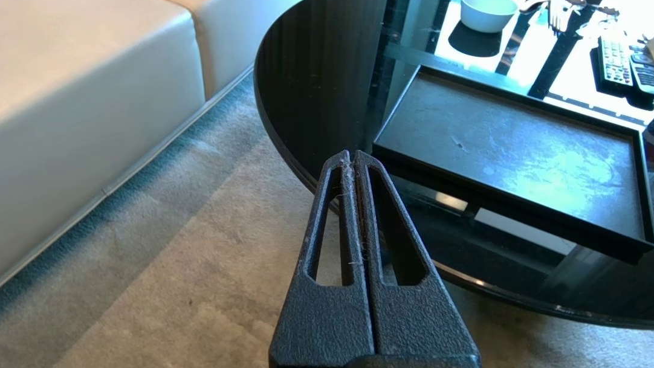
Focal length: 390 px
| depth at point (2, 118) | 587 mm |
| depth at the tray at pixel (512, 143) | 587 mm |
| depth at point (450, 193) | 518 mm |
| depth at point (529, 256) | 460 mm |
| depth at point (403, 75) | 704 mm |
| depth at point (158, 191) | 1047 mm |
